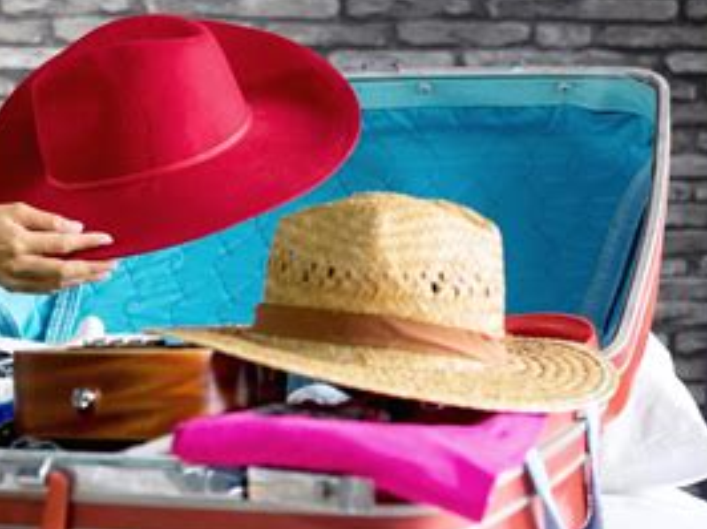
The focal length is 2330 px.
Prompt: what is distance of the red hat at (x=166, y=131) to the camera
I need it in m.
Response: The depth at the red hat at (x=166, y=131) is 1.81 m.

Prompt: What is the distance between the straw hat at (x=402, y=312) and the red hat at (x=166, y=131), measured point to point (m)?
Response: The segment joining the straw hat at (x=402, y=312) and the red hat at (x=166, y=131) has a length of 0.29 m.

